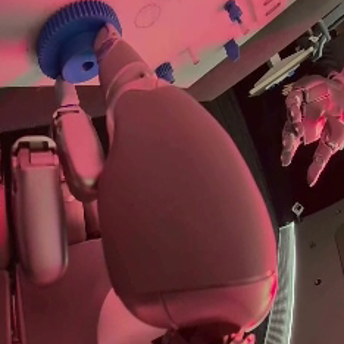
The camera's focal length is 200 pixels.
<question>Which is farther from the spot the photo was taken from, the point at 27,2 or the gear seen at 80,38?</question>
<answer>gear seen at 80,38</answer>
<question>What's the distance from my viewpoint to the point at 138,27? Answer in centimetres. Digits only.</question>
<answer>13.4</answer>
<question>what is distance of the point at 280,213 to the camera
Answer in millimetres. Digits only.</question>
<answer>2633</answer>
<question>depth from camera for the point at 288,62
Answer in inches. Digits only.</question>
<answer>52.4</answer>
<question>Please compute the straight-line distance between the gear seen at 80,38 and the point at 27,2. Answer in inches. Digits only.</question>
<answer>1.4</answer>
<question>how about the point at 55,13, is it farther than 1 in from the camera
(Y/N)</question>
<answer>Y</answer>
